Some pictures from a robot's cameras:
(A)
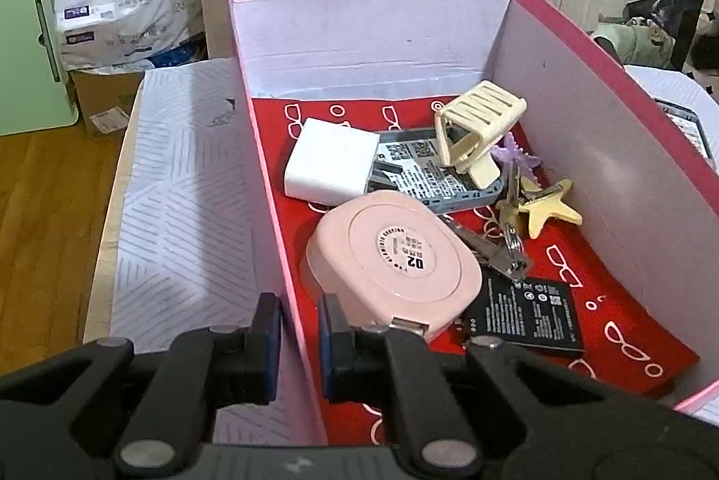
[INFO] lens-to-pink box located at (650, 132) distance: 23 cm
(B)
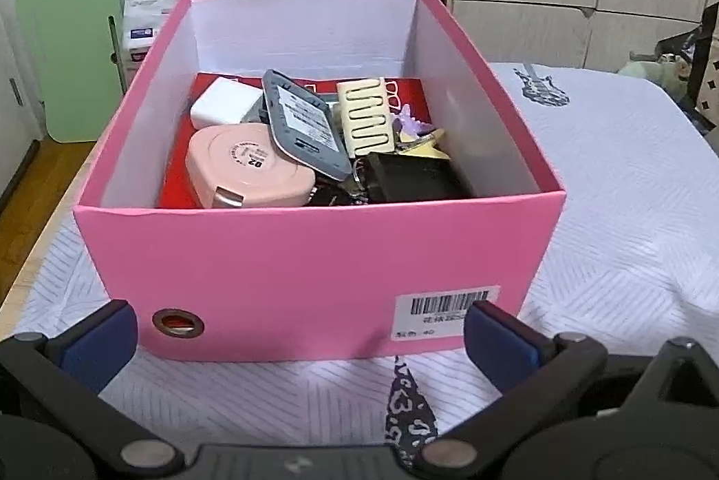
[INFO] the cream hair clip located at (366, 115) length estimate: 5 cm
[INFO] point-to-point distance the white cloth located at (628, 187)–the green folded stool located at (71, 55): 168 cm
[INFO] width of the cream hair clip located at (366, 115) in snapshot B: 4 cm
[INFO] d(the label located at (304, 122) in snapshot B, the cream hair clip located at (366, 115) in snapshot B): 4 cm
